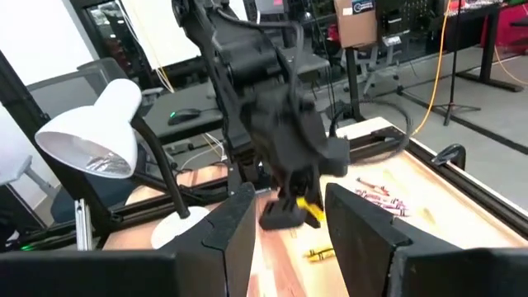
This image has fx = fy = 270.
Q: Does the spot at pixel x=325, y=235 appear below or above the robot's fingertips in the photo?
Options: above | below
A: below
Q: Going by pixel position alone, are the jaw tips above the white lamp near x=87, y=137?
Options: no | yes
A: no
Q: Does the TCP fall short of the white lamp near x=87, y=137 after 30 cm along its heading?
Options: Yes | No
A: No
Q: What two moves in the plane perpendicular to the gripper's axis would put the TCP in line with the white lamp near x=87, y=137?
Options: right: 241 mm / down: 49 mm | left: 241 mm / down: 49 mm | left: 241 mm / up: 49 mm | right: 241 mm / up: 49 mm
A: left: 241 mm / down: 49 mm
